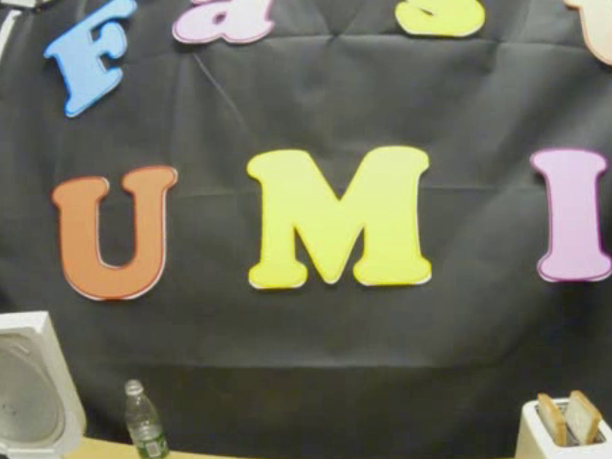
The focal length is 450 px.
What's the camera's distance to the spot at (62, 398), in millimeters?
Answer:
480 millimeters
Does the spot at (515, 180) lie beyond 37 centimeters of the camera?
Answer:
Yes
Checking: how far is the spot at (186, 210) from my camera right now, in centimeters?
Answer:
89.1 centimeters
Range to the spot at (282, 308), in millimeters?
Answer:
857 millimeters
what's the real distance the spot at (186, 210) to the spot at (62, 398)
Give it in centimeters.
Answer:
50.5 centimeters
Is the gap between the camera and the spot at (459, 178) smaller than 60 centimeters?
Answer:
No
